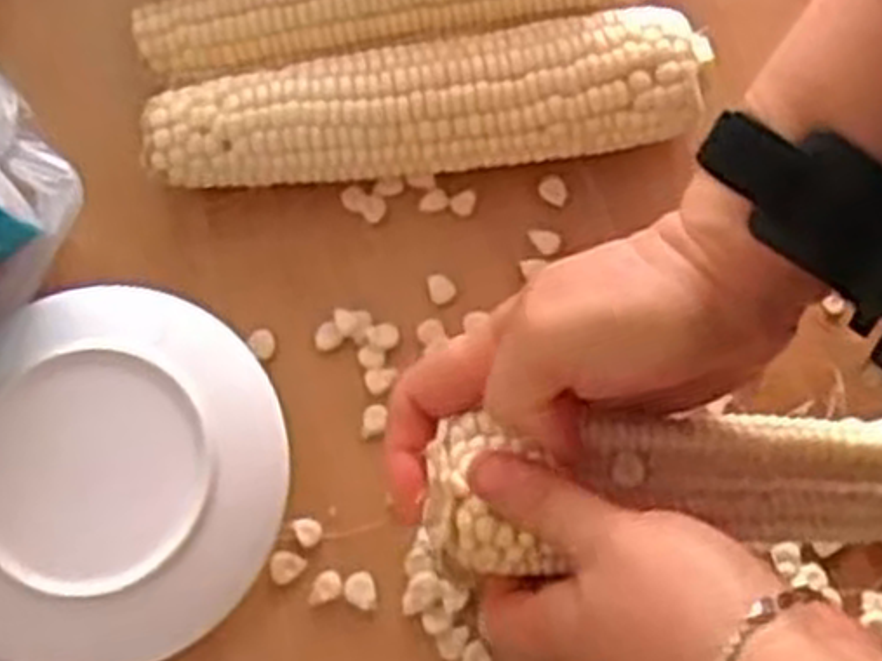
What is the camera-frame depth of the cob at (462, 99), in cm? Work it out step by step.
Edges: (144, 157), (713, 63)
Actual span parallel to the image plane ≈ 22.4 cm
Span in pixels = √((713 − 144)² + (157 − 63)²) = 577 px
Focal length ≈ 1310 px
Distance = focal length × actual span ÷ span in pixels = 1310 × 22.4 ÷ 577 = 50.9 cm
